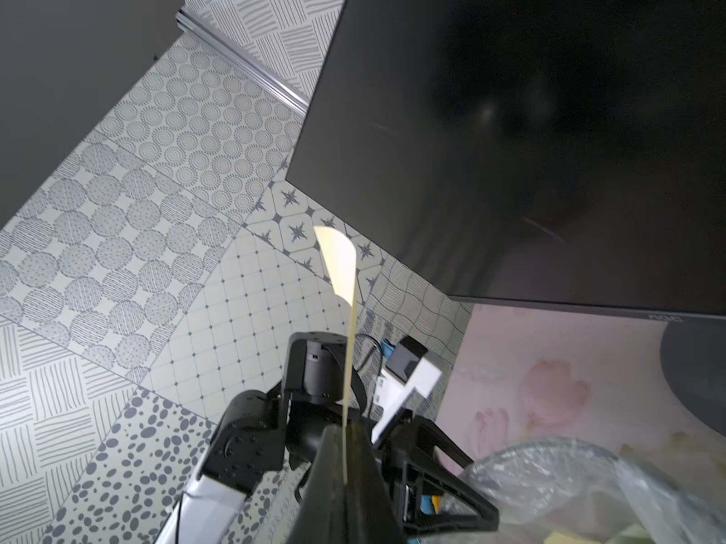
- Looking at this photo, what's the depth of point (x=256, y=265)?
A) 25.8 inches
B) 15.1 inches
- A
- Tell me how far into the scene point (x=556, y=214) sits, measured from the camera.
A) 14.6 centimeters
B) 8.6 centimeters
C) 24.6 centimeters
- C
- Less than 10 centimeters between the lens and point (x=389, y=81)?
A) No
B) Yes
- A
